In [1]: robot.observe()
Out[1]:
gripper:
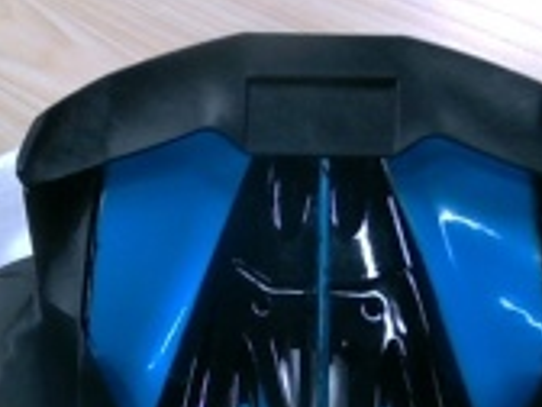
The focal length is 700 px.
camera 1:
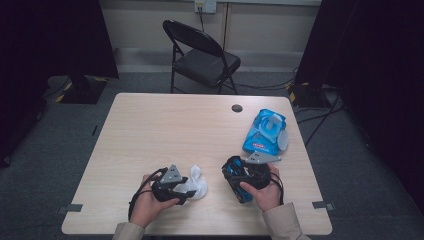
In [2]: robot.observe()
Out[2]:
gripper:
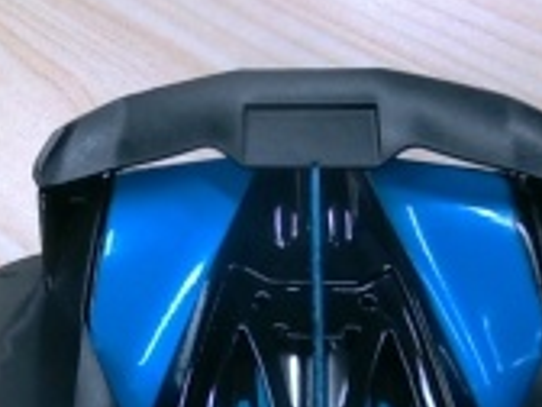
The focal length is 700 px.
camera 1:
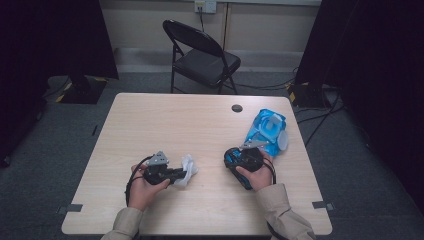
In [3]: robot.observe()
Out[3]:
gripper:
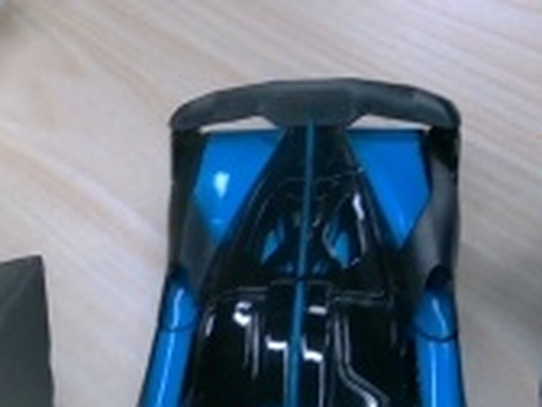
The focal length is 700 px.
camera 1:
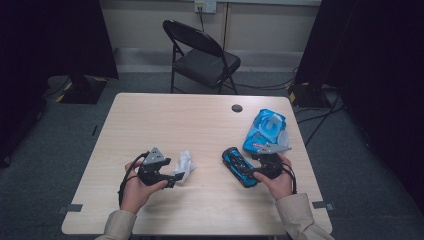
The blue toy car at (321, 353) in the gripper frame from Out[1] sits 0.075 metres from the camera.
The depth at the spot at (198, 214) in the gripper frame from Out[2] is 0.077 metres.
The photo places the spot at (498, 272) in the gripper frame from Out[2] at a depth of 0.076 metres.
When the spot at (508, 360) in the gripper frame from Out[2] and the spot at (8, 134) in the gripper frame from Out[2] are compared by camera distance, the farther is the spot at (8, 134) in the gripper frame from Out[2].
